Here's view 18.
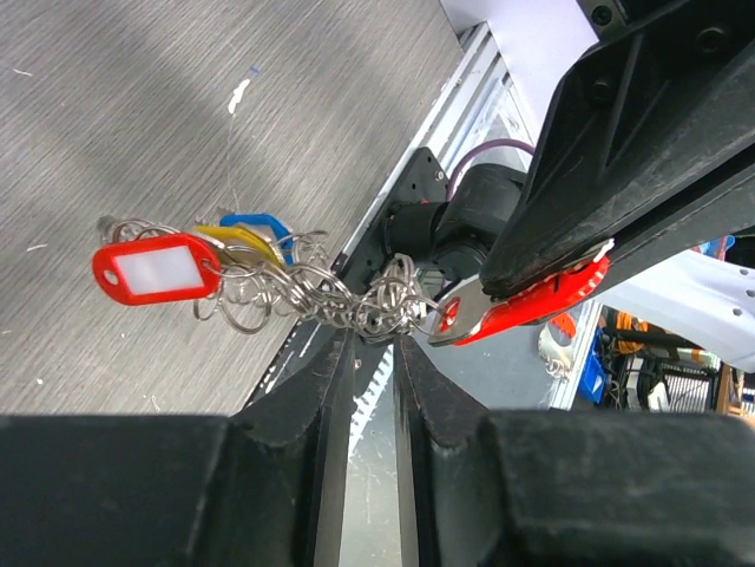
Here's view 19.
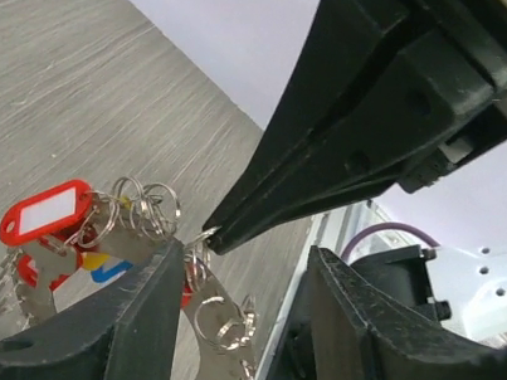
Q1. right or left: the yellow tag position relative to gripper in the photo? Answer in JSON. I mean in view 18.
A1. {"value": "left"}

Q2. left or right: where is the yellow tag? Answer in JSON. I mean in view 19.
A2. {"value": "left"}

